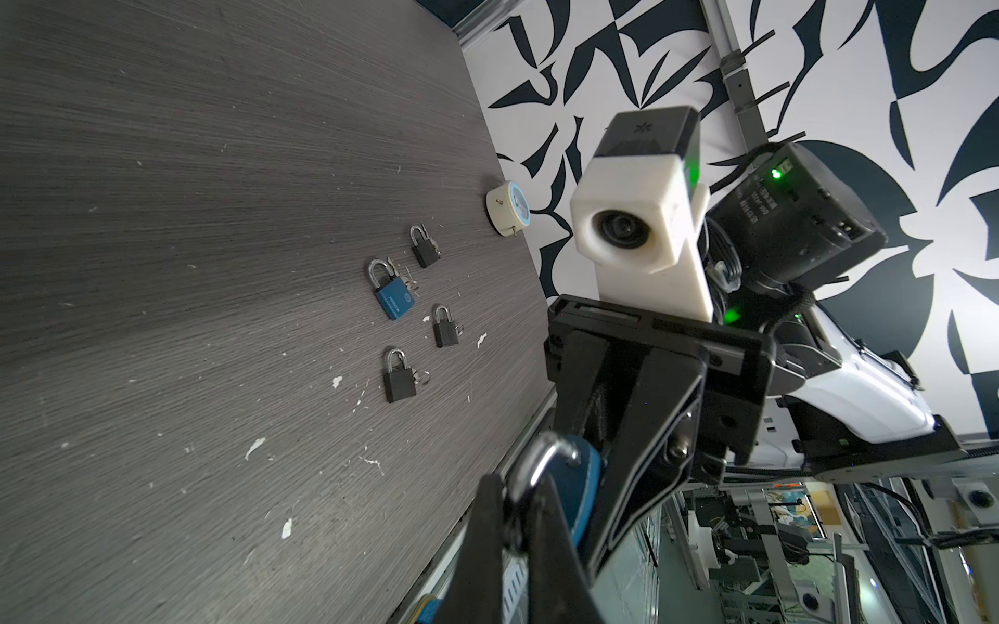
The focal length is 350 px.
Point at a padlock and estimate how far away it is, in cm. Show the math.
Pixel: (393, 295)
Edges: (372, 260), (404, 312)
Size in pixels = √((404 - 372)² + (312 - 260)²) = 61 px
Real size ≈ 6.5 cm
Distance = focal length · real size / size in pixels = 350 · 6.5 / 61 = 37.3 cm
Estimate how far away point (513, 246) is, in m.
0.70
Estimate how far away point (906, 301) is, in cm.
56.9
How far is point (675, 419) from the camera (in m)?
0.13
